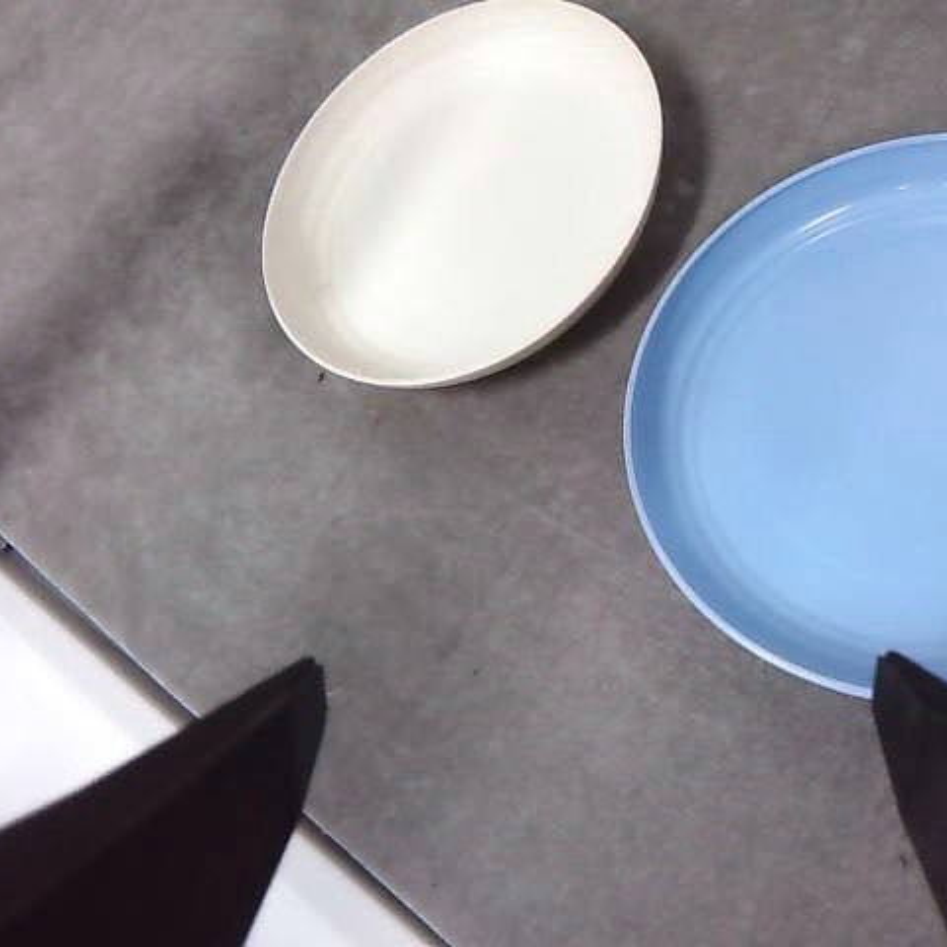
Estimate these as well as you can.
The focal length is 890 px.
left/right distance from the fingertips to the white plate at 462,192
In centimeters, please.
6.6 cm left, roughly.
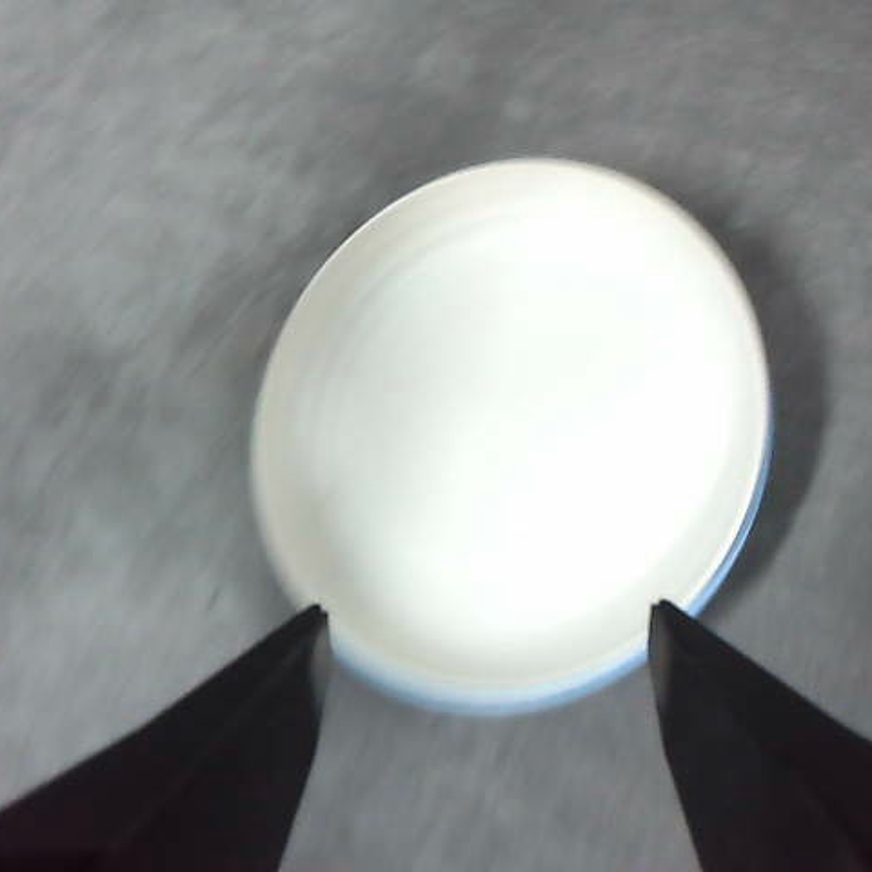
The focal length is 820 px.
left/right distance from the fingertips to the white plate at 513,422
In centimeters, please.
1.1 cm right, roughly.
